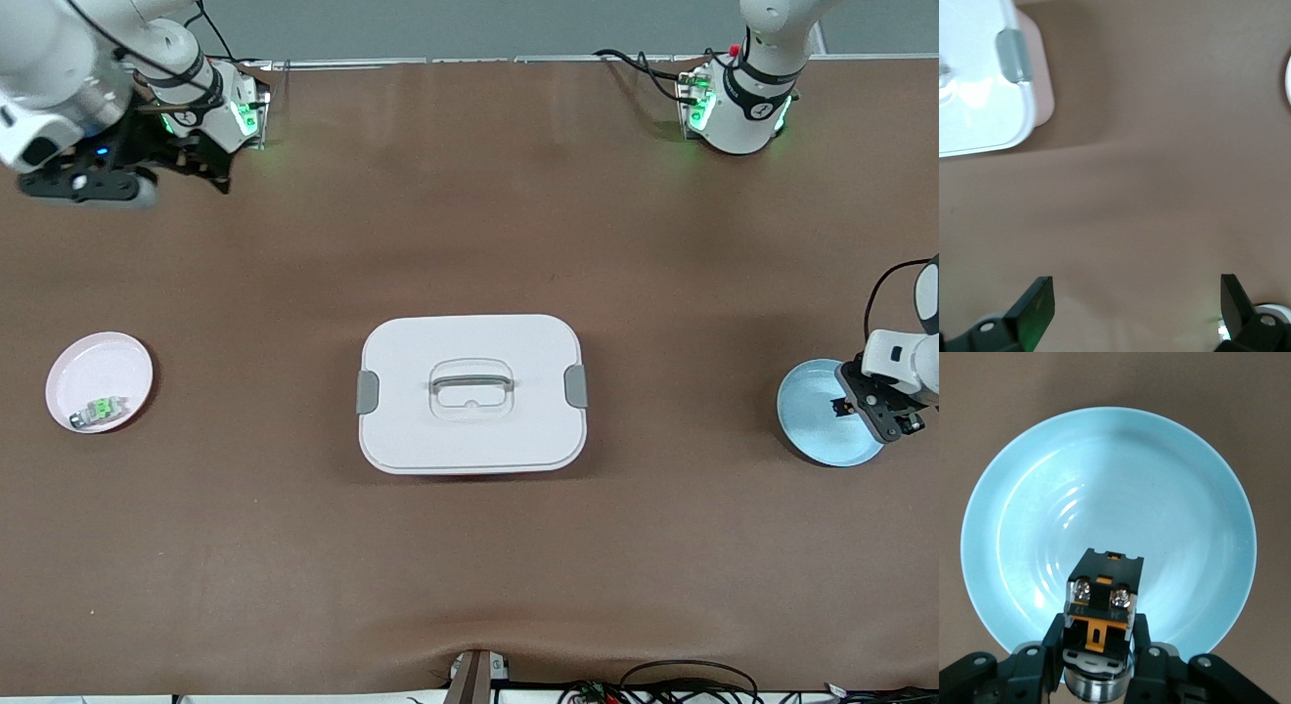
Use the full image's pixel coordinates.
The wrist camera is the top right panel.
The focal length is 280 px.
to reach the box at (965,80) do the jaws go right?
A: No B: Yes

A: No

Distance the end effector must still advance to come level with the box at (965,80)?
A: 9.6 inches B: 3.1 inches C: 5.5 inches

A: 9.6 inches

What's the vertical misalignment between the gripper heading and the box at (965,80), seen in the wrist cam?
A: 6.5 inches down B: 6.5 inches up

B: 6.5 inches up

